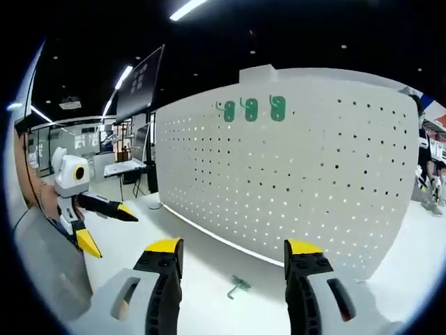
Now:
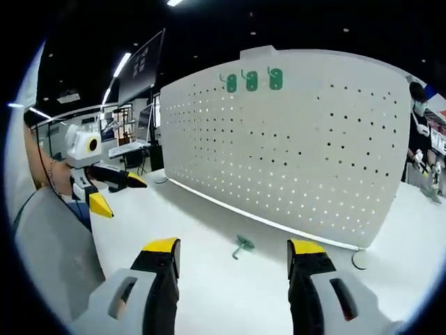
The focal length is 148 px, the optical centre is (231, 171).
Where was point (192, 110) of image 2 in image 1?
[187, 137]
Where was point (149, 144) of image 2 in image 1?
[145, 165]
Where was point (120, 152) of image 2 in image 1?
[115, 171]
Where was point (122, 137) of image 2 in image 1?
[120, 151]
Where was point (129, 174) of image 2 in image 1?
[119, 207]
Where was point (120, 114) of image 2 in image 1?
[120, 128]
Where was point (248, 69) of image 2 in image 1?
[247, 96]
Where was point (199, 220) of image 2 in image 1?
[193, 254]
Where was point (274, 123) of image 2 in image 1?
[274, 158]
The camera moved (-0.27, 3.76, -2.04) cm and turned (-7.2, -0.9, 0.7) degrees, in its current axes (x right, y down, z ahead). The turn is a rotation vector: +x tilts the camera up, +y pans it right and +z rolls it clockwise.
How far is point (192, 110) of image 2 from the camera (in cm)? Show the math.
Same point in image 1: (187, 137)
Lens distortion: too large to triangulate
Depth by eye ≈ 38.2 cm
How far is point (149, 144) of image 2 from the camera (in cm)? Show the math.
Same point in image 1: (145, 165)
Lens distortion: too large to triangulate
Depth by eye ≈ 77.7 cm
